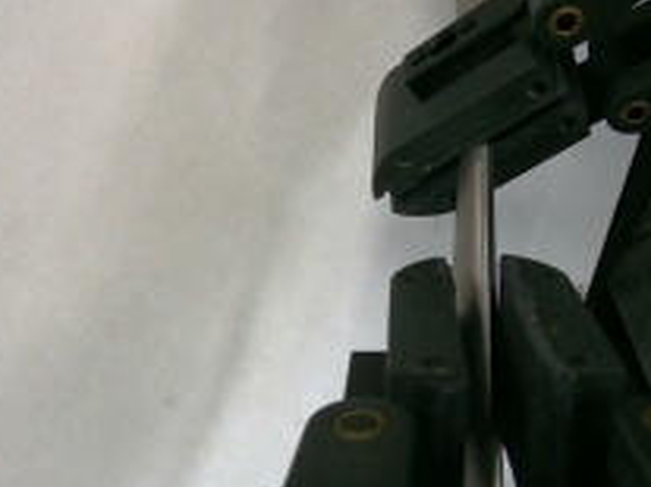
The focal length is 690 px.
sensor-to-spot at (17, 114) distance: 16.1 cm
farthest of the spot at (33, 23) and the spot at (605, 14): The spot at (33, 23)
farther target (the spot at (48, 215), the spot at (555, 375)): The spot at (48, 215)
